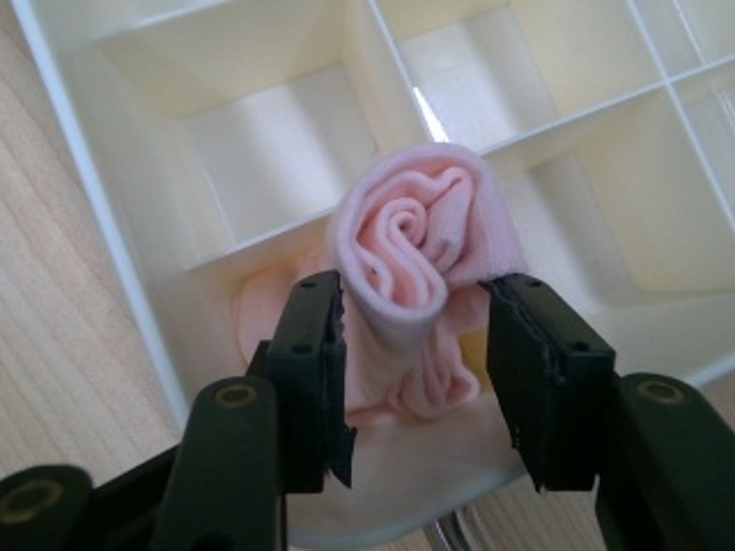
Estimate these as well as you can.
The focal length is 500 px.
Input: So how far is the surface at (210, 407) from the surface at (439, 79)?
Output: 0.142 metres
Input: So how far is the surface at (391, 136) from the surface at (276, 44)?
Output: 0.043 metres
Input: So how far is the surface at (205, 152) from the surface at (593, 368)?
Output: 0.136 metres
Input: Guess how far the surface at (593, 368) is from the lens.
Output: 0.067 metres
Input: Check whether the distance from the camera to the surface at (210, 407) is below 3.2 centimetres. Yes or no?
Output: no
